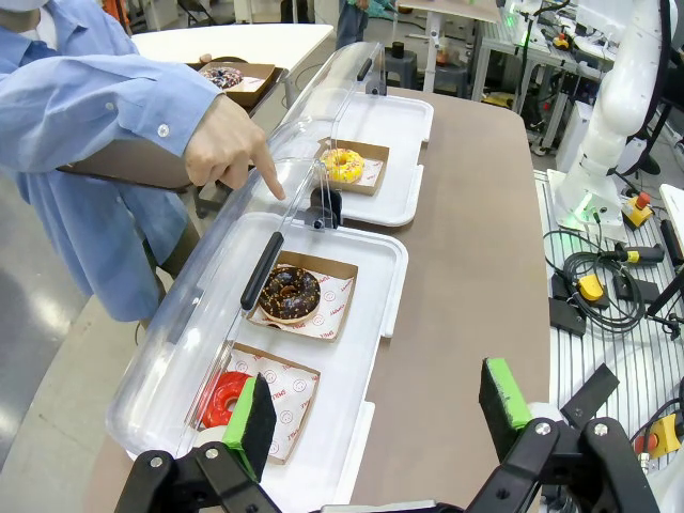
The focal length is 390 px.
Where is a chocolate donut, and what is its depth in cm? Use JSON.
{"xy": [290, 292], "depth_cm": 55.7}
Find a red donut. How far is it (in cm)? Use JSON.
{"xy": [226, 399], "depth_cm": 45.1}
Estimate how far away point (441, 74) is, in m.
2.262
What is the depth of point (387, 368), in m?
0.518
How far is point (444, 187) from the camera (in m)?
0.749
